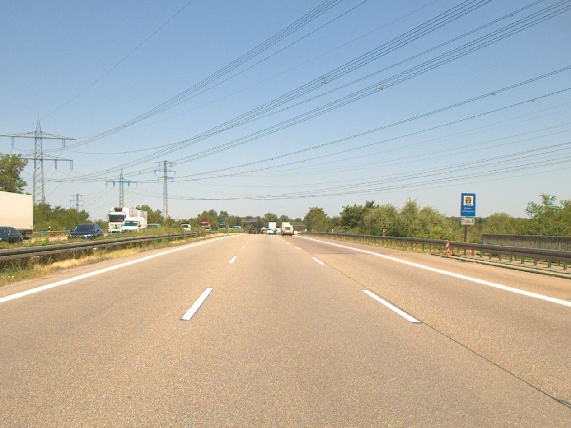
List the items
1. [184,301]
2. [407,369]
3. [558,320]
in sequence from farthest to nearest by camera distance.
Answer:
[184,301], [558,320], [407,369]

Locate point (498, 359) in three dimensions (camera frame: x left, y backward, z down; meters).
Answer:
(-2.43, -8.33, 1.58)

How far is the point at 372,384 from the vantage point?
7.04m

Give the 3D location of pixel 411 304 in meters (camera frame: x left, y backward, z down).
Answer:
(-2.47, -14.33, 1.69)

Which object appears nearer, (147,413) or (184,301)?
(147,413)

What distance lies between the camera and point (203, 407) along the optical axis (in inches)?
241

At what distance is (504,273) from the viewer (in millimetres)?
23506

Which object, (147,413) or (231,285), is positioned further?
(231,285)

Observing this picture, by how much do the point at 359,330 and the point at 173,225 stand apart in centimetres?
5129

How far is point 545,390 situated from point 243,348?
3.63 m

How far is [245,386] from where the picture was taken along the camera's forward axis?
6.89 m

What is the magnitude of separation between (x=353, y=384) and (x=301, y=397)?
760 mm

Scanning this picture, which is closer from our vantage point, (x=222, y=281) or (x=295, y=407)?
(x=295, y=407)

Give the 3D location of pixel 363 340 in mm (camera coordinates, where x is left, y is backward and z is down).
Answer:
(-1038, -9721, 1609)

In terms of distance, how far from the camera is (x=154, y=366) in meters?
7.72

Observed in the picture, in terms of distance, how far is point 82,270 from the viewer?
2329 cm

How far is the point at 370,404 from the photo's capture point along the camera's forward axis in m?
6.20

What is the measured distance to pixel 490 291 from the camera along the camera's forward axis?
17.0m

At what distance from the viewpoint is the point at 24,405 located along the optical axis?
602 cm

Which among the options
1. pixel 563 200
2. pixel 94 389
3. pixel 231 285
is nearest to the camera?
pixel 94 389

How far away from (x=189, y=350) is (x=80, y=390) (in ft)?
7.63

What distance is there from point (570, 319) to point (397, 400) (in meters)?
6.90

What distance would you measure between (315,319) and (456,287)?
7293mm
